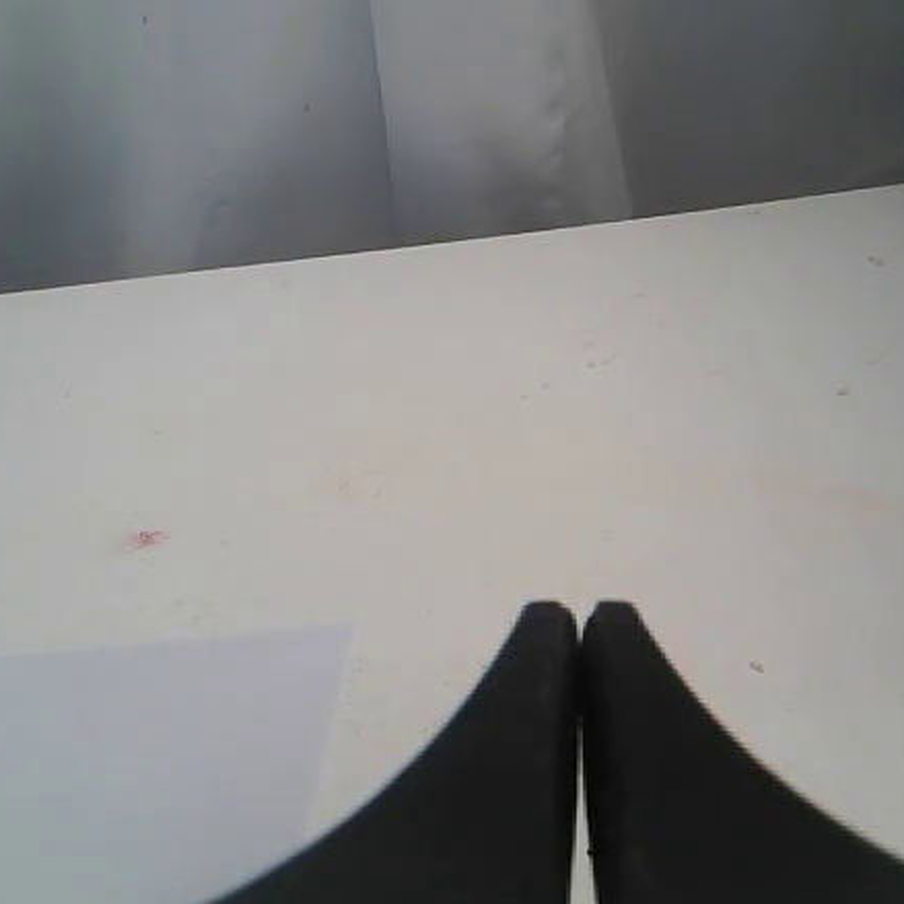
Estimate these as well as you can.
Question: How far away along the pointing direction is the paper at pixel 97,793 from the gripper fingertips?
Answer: 0.172 metres.

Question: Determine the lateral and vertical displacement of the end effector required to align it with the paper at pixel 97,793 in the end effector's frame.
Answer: Left by 0.150 metres and down by 0.146 metres.

